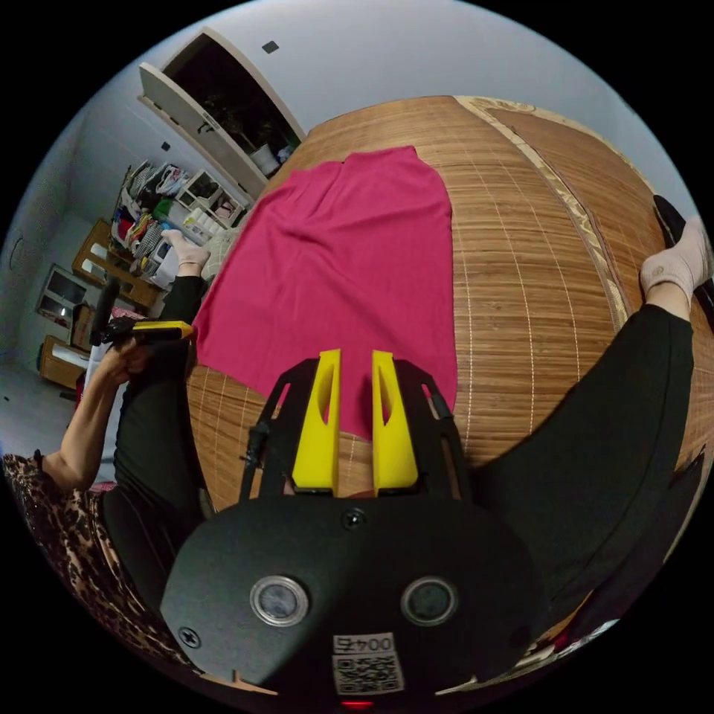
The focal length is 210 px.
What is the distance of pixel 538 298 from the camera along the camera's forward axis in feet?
0.620

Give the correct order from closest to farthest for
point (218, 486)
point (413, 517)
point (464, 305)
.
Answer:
point (413, 517) < point (464, 305) < point (218, 486)

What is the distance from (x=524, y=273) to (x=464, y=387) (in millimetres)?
172

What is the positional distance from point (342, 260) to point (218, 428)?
372 mm

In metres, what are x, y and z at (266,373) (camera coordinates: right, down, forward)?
(-0.143, 0.018, 0.310)

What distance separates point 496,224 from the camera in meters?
0.230

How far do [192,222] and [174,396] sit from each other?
2.503 metres

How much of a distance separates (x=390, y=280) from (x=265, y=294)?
0.246 m

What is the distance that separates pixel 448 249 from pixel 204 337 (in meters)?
0.525

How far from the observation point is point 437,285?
243 mm

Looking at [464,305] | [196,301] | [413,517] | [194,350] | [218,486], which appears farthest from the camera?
[196,301]

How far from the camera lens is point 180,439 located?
1.065 ft

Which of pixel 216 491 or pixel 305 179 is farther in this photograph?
pixel 305 179

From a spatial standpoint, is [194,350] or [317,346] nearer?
[317,346]

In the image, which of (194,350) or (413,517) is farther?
(194,350)

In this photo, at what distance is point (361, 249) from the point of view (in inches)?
12.03

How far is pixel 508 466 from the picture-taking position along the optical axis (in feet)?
0.546

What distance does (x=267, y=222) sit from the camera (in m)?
0.451

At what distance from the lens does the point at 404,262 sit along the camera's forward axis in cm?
27.0

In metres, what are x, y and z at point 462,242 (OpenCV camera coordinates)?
(0.150, -0.170, 0.245)

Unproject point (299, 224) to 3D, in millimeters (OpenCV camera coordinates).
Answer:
(-124, -295, 380)

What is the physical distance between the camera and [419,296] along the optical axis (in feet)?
0.820

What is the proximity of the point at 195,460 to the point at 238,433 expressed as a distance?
0.179 m
